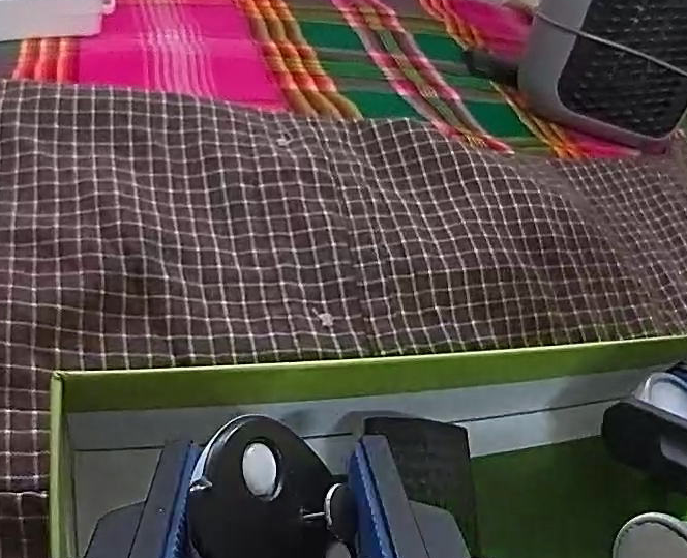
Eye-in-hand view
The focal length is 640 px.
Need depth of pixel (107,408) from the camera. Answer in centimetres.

It's 12.8 cm away.

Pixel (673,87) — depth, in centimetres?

Pixel (673,87) sits about 32.8 cm away.

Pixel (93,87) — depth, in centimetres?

Estimated at 21.0 cm.

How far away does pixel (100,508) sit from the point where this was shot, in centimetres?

The depth is 13.3 cm.

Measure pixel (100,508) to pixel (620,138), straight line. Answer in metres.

~0.341 m

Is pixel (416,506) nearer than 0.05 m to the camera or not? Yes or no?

No

